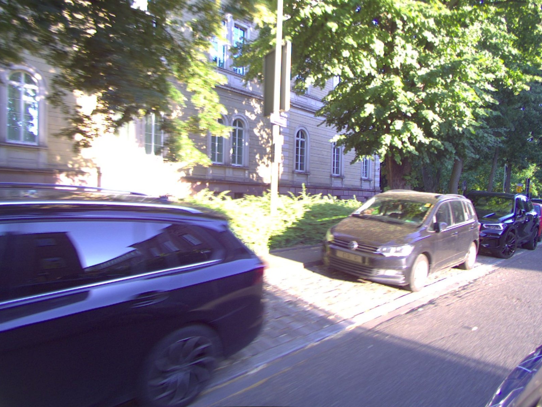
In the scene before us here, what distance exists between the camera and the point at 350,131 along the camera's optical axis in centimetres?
1563

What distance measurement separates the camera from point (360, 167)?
33752 millimetres

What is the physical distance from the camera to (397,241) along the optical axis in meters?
5.62

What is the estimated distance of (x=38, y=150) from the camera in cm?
1507

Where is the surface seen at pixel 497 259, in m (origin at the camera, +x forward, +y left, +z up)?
(9.12, -5.95, -1.41)

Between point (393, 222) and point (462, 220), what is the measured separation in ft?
7.44

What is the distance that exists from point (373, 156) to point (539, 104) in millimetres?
15665

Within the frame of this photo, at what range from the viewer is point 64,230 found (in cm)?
200

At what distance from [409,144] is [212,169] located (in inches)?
523

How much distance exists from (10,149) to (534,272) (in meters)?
18.9

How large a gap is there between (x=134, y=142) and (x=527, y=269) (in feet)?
57.7

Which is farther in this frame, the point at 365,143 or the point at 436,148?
the point at 365,143

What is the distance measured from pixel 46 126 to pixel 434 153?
16.9 meters

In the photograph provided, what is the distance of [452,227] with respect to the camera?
260 inches

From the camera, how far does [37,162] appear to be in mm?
15038

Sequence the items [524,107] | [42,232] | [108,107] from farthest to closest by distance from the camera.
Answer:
[524,107] > [108,107] > [42,232]

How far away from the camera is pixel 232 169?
23.0 meters

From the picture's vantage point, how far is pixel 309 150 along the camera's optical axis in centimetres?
2800

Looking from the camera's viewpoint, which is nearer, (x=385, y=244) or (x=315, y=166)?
(x=385, y=244)

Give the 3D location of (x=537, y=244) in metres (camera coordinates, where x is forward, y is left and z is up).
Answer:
(11.45, -8.74, -1.29)

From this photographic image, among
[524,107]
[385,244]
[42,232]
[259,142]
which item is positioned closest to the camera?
[42,232]

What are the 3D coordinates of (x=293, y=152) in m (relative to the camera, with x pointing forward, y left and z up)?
(26.69, -1.76, 3.92)
